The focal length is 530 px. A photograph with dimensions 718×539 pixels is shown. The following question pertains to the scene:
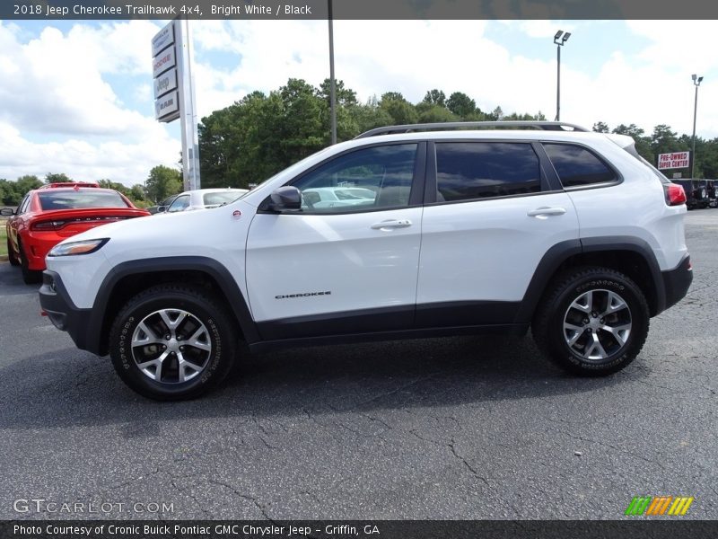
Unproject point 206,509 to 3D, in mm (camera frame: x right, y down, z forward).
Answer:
(-690, 1089, 2395)

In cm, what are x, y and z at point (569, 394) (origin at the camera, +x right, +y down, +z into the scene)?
(144, 86, 362)

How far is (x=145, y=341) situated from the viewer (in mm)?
3564

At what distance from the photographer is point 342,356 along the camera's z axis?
179 inches

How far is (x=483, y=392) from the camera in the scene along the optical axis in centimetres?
370

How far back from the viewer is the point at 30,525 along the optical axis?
2.30 meters

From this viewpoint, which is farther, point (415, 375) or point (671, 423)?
point (415, 375)

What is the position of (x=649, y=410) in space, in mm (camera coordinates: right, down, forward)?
(1827, 889, 3322)

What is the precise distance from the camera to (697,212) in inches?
1137

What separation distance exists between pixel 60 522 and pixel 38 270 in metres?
6.81

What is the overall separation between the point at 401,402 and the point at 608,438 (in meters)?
1.26

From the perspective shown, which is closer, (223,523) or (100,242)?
(223,523)

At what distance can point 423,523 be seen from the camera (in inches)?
89.4

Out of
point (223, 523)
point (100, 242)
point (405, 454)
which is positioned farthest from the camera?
point (100, 242)

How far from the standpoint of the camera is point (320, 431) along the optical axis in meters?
3.14

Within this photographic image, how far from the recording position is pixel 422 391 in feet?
12.2

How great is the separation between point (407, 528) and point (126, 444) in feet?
5.76

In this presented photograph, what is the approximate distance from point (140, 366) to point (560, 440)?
2698 mm

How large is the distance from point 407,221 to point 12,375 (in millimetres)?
3402

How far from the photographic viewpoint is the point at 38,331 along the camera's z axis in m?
5.72

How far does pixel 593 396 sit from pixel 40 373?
425cm

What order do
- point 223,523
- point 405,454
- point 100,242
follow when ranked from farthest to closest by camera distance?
1. point 100,242
2. point 405,454
3. point 223,523
